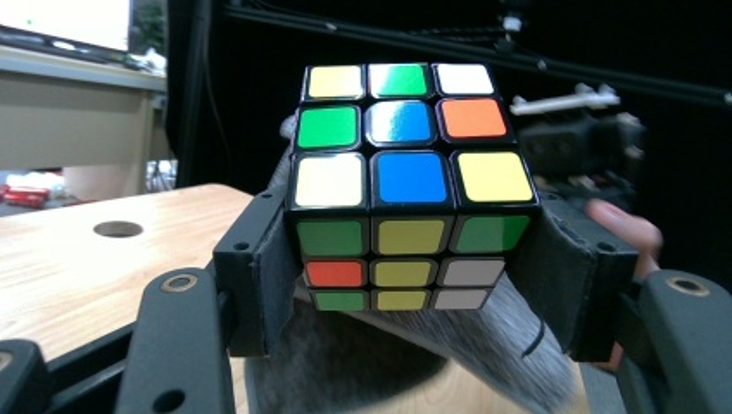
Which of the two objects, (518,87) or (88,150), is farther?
(88,150)

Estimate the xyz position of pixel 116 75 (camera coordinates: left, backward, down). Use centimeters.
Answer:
(102.8, -153.2, -54.5)

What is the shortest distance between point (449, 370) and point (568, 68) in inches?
39.58

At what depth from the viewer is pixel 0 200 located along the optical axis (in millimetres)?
1652

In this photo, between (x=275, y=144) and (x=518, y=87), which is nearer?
(x=518, y=87)

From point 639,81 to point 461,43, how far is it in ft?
1.602

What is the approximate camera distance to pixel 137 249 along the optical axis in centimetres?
39.8

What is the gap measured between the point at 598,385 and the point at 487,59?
96.7cm

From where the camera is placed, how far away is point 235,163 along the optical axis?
5.029 ft

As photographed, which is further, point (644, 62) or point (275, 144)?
point (275, 144)

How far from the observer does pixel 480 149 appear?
0.093m

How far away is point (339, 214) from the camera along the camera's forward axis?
8.4 cm

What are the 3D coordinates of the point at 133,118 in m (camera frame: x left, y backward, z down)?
(1.039, -1.667, -0.399)

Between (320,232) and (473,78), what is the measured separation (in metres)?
0.064

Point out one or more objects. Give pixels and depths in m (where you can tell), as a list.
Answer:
- cube (406, 185): 0.086 m
- cloth (484, 344)

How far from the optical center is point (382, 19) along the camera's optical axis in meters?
1.231

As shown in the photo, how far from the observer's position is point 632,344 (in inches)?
2.54

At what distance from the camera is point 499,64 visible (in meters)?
1.086
